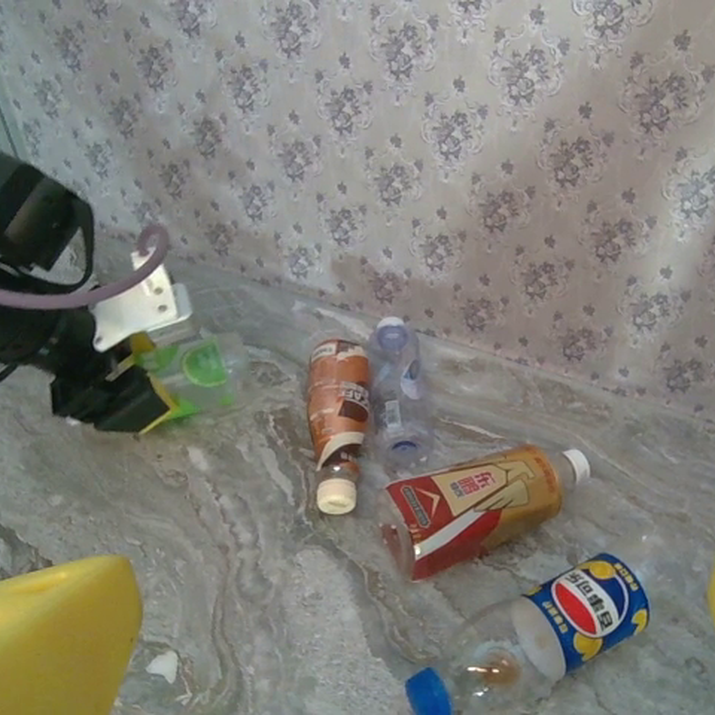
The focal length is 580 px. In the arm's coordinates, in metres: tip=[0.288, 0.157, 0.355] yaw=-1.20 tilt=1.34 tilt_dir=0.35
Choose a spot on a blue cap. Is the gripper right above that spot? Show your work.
Blue cap: at (426, 693)
Spot straight below the gripper: below the image
Offset right in the image ~ 0.027 m
Offset up in the image ~ 0.099 m
Image right, in the arm's axes = (cos(yaw), sin(yaw)) = (cos(-1.20), sin(-1.20)) = (0.362, -0.932)
Image up, in the arm's axes = (-sin(yaw), cos(yaw)) = (0.932, 0.362)
Move = offset right * image right + offset up * image up = 0.027 * (0.362, -0.932) + 0.099 * (0.932, 0.362) = (0.102, 0.011) m
New position = tip + move = (0.288, 0.157) + (0.102, 0.011) = (0.390, 0.168) m
Length of the move = sqrt(0.102**2 + 0.011**2) = 0.103 m
Lined up (within 0.02 m)? 0.103 >= 0.02, so no
